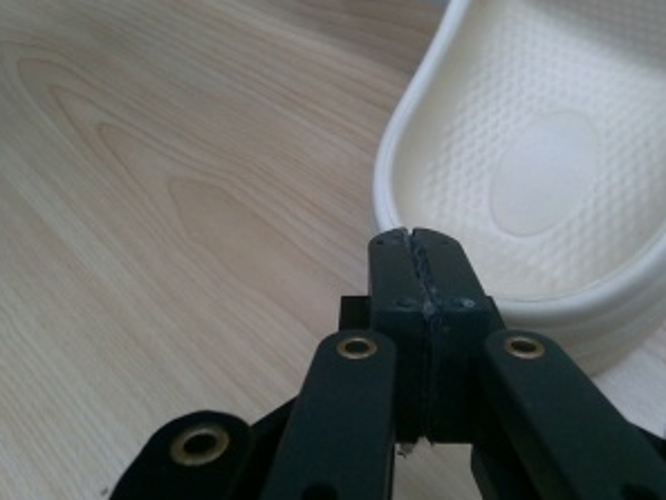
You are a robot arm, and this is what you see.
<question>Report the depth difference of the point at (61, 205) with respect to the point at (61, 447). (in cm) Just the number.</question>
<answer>5.2</answer>
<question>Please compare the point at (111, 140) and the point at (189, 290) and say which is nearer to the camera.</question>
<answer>point at (189, 290)</answer>
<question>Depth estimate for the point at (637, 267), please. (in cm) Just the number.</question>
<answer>10.3</answer>
